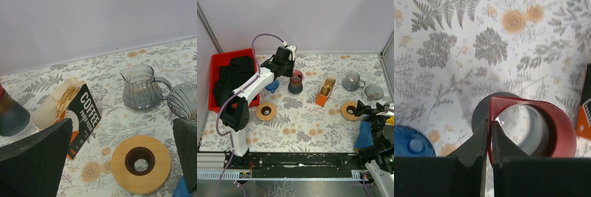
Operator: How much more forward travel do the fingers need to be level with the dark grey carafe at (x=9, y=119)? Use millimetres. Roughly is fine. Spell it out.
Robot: one hundred fifty-four millimetres
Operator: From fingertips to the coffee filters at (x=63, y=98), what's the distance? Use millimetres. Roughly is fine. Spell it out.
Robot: two hundred eighty-four millimetres
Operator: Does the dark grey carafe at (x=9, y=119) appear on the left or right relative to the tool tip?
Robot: left
